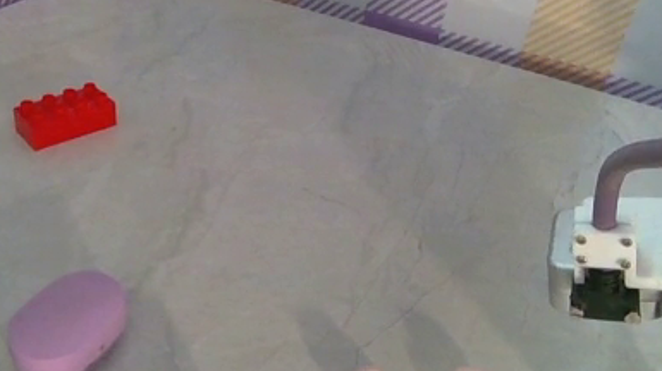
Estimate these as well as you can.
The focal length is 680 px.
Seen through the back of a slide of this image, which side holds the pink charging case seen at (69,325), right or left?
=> right
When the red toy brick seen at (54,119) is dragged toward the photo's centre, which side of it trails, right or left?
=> left
